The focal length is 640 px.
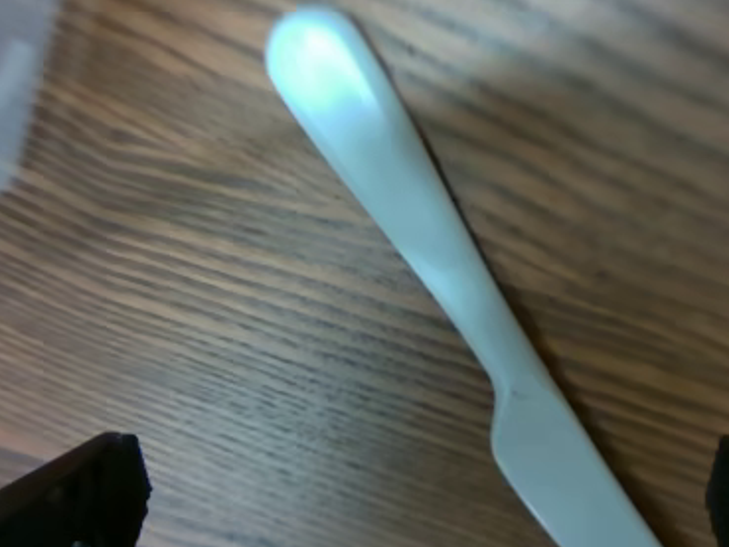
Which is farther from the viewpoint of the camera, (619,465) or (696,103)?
(619,465)

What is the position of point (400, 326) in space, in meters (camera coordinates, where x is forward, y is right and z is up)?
(0.152, 0.009, -0.012)

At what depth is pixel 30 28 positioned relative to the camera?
151mm

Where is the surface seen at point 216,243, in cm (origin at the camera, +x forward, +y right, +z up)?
(15.7, -3.5, 0.7)

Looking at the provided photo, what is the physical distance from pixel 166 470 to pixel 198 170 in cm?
8.1

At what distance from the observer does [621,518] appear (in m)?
0.150

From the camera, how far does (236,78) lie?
14.5cm

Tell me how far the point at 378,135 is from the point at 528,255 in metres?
0.043

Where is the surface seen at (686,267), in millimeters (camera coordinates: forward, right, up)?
(134, 70, 1)

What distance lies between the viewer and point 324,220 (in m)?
0.150

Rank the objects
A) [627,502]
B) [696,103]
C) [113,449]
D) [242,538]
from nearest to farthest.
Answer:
[113,449]
[696,103]
[627,502]
[242,538]

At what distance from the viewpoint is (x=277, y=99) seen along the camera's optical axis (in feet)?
0.474

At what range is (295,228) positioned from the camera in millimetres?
151

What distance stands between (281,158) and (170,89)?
0.030 meters

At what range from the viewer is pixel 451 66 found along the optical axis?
0.440 feet

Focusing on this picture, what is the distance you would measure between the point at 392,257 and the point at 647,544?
0.302 ft

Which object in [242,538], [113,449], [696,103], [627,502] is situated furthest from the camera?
[242,538]

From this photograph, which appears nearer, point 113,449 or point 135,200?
point 113,449

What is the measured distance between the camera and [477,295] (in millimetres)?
144

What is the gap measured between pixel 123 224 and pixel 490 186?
0.089 meters

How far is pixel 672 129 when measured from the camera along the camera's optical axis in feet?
0.418

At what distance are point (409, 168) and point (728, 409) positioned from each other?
0.090 meters

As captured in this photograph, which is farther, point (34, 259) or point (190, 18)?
point (34, 259)
